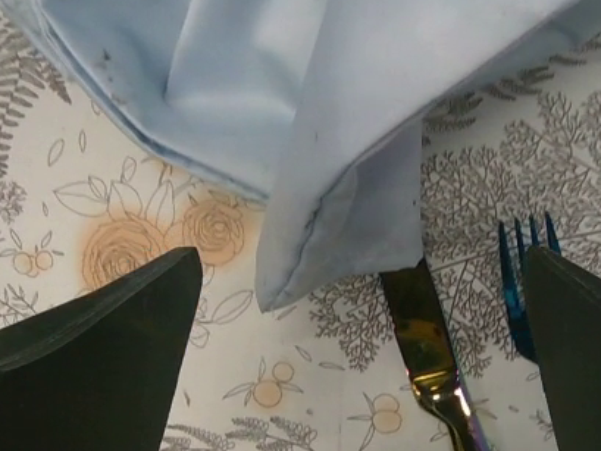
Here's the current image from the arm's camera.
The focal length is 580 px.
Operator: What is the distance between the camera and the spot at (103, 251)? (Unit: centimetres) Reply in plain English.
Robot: Somewhere near 24.9 cm.
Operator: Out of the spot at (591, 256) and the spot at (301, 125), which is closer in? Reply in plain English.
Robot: The closer one is the spot at (301, 125).
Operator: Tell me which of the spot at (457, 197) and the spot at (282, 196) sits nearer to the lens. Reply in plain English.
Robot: Closer: the spot at (282, 196)
